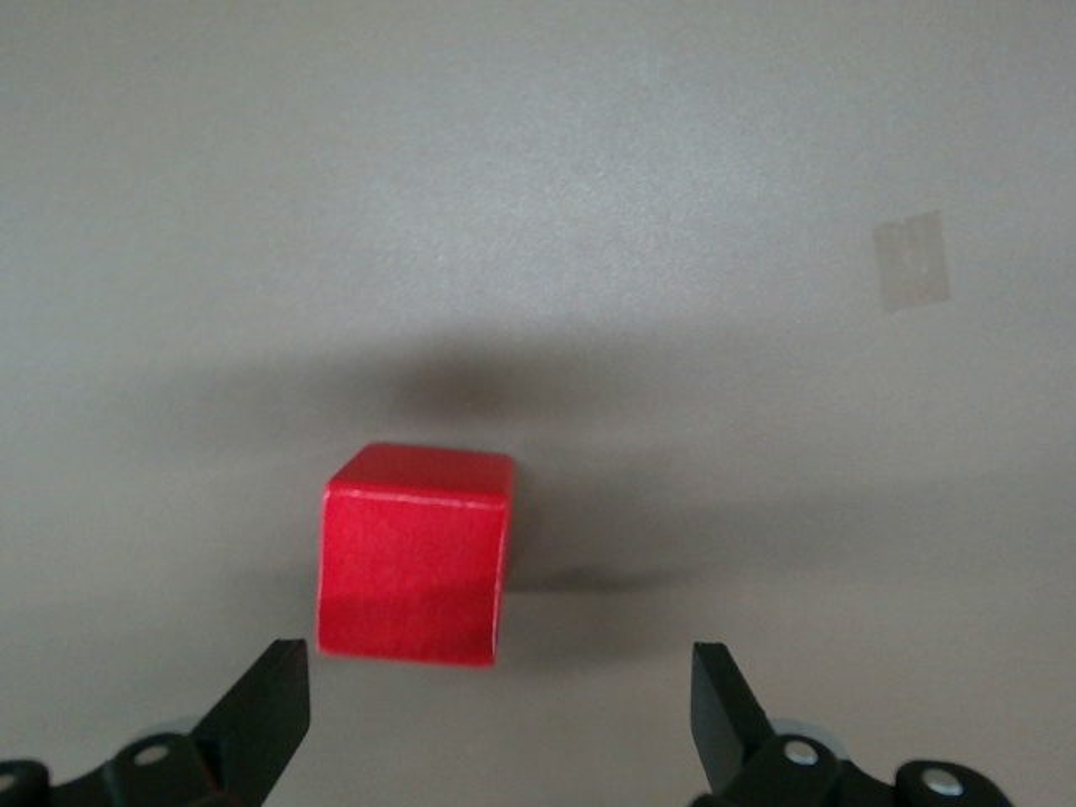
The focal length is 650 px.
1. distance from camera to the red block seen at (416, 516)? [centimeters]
17.5
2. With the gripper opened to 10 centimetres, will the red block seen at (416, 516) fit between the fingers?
Yep.
